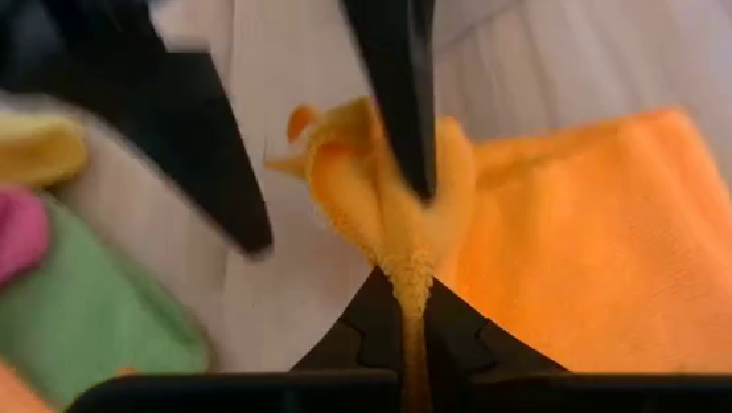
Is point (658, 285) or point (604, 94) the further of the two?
point (604, 94)

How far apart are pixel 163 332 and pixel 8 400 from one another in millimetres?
56

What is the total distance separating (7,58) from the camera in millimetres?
111

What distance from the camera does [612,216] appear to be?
164 millimetres

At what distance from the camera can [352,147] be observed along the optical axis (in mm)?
119

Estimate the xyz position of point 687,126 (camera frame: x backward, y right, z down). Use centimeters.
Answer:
(-17.1, 12.9, -3.2)

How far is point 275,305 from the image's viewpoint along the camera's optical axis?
18.9cm

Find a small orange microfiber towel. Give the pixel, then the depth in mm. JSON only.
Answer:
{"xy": [582, 233], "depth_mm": 164}

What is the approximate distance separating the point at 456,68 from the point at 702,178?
0.116 meters

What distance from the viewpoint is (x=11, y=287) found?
184 mm

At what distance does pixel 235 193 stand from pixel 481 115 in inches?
4.99

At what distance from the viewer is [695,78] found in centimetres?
19.1

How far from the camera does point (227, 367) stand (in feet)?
0.599

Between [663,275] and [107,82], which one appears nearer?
[107,82]

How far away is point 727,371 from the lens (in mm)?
140

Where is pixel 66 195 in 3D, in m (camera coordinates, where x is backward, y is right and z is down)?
(-0.237, -0.166, -0.006)

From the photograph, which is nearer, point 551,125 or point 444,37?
point 551,125

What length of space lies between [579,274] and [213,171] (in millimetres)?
134
